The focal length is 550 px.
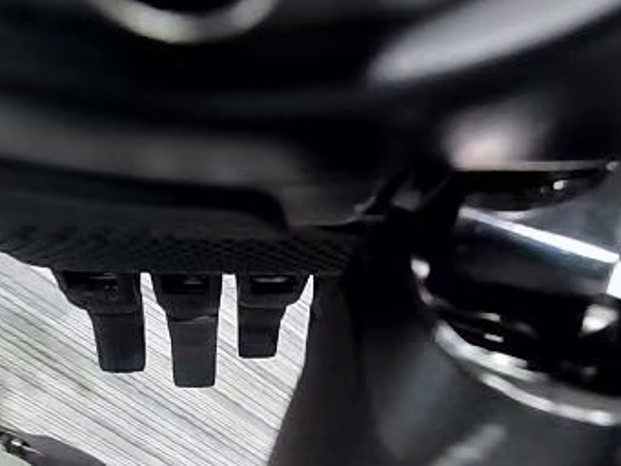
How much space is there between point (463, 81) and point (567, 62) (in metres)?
0.010

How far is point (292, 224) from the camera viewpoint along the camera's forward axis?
2.71 inches

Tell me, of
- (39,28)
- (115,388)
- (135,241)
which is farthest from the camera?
(115,388)

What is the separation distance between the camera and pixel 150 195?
6.2cm

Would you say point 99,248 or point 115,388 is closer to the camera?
point 99,248

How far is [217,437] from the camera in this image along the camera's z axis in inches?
22.70

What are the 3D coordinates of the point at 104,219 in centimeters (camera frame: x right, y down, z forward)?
(-2.4, -0.2, 6.6)

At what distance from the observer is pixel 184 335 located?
15.6 centimetres

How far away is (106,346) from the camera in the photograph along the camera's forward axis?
14.3 cm

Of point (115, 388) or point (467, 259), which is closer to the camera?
point (467, 259)

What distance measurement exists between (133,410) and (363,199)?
0.547 metres

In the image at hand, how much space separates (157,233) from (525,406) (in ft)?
0.162

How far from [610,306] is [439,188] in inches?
1.09

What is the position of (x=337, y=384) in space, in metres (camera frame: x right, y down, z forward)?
(0.004, 0.022, 0.079)

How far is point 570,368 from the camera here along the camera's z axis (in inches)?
2.76

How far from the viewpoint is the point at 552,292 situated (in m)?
0.075

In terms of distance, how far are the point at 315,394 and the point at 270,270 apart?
21 millimetres

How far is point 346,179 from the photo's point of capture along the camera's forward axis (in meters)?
0.063

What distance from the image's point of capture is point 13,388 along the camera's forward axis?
0.497 metres

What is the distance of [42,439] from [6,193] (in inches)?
16.13

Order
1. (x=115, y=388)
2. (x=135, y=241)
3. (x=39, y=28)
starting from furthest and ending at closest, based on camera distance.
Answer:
(x=115, y=388), (x=135, y=241), (x=39, y=28)

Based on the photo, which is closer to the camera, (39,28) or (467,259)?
(39,28)

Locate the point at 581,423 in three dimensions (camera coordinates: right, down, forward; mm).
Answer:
(30, 21, 61)
